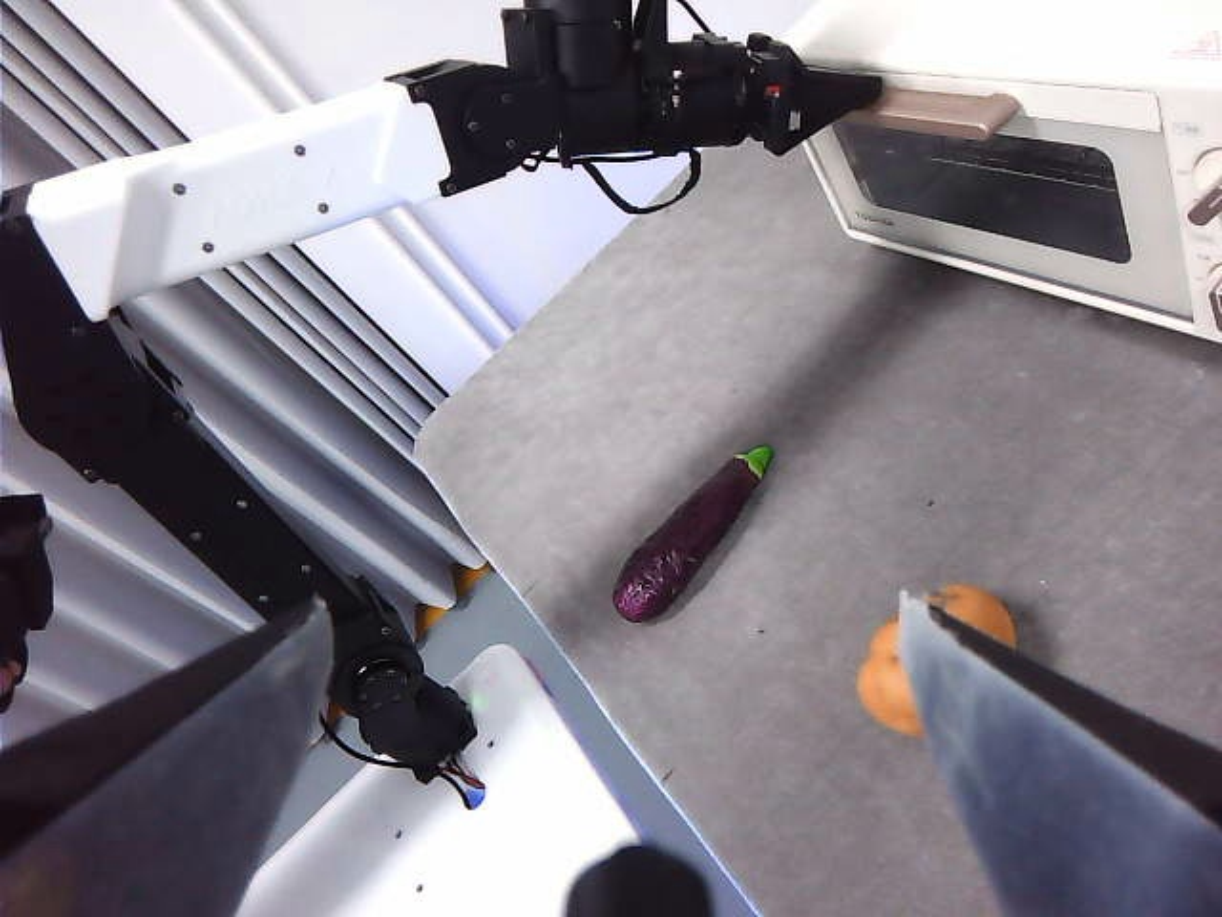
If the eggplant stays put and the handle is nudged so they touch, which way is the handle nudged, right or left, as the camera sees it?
left
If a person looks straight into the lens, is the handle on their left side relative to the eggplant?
yes
